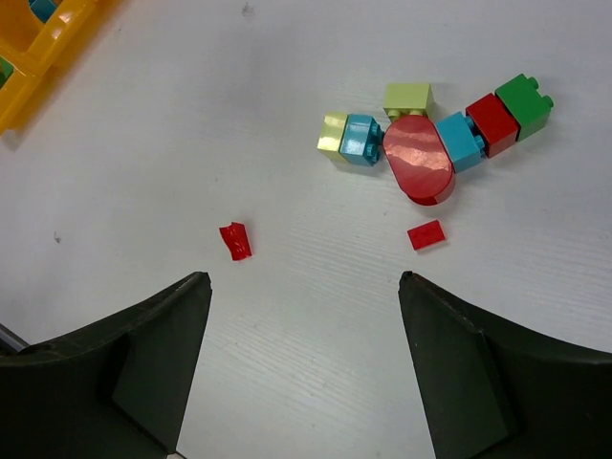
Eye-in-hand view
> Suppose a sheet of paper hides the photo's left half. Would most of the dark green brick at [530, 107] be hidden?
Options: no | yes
no
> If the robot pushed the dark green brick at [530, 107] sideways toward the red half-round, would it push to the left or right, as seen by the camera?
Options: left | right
left
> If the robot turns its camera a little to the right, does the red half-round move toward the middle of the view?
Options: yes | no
yes
